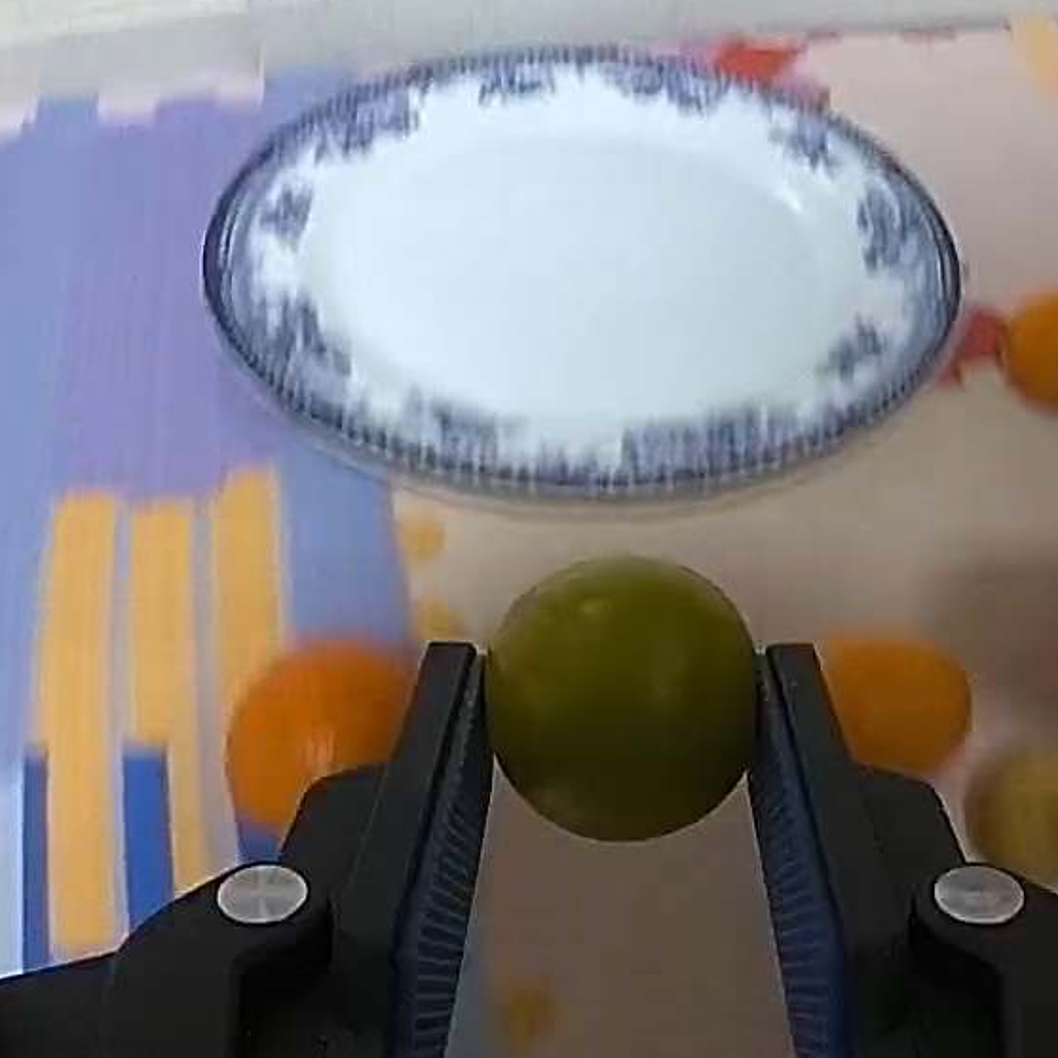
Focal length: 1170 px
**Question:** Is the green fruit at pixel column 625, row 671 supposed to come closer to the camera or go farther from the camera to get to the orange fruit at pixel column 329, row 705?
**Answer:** farther

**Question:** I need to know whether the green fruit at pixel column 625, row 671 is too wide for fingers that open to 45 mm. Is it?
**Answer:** no

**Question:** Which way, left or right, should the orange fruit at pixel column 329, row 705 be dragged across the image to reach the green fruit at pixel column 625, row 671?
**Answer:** right

